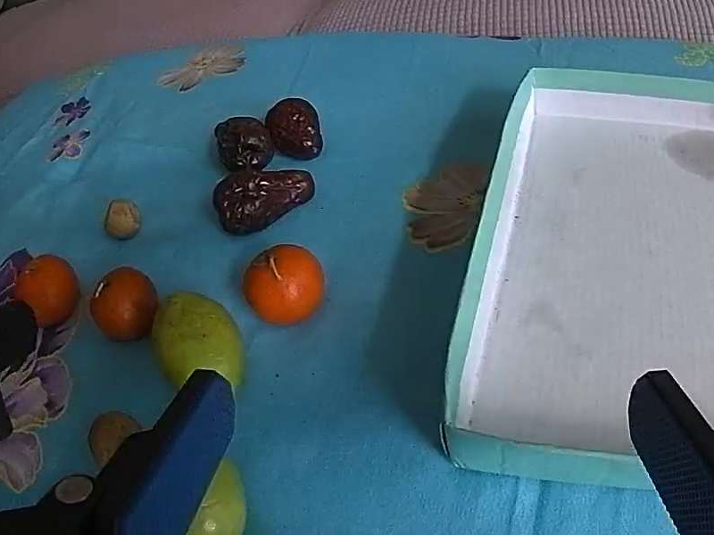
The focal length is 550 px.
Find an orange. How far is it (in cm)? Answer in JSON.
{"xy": [284, 284], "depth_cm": 21.9}
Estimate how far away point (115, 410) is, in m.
0.201
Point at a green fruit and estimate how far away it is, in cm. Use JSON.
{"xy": [195, 333], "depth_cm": 19.6}
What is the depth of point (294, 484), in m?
0.175
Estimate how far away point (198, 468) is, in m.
0.087
